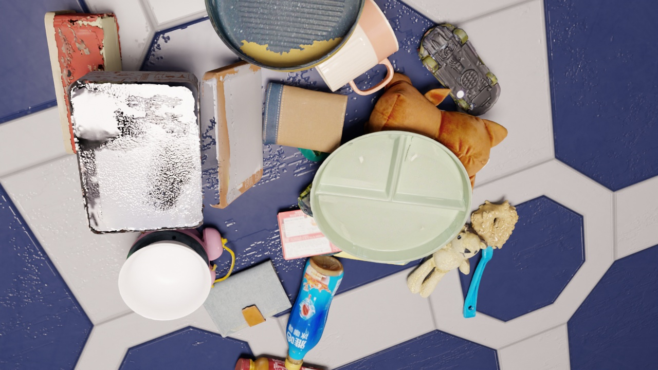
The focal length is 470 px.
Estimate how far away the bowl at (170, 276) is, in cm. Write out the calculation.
Edges: (118, 281), (211, 281)
Actual size ≈ 13.0 cm
Size in pixels = 211 - 118 = 93 px
Depth = focal length * actual size / size in pixels = 470 * 13.0 / 93 = 65.7 cm
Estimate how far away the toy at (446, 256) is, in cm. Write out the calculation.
Edges: (412, 293), (478, 235)
Actual size ≈ 15.2 cm
Size in pixels = sqrt((478 - 412)^2 + (293 - 235)^2) = 88 px
Depth = focal length * actual size / size in pixels = 470 * 15.2 / 88 = 81.2 cm
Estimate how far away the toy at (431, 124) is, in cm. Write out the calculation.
Edges: (377, 99), (489, 159)
Actual size ≈ 18.7 cm
Size in pixels = sqrt((489 - 377)^2 + (159 - 99)^2) = 127 px
Depth = focal length * actual size / size in pixels = 470 * 18.7 / 127 = 69.2 cm
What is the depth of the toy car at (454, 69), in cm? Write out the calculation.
Edges: (429, 28), (491, 107)
Actual size ≈ 15.0 cm
Size in pixels = sqrt((491 - 429)^2 + (107 - 28)^2) = 100 px
Depth = focal length * actual size / size in pixels = 470 * 15.0 / 100 = 70.5 cm
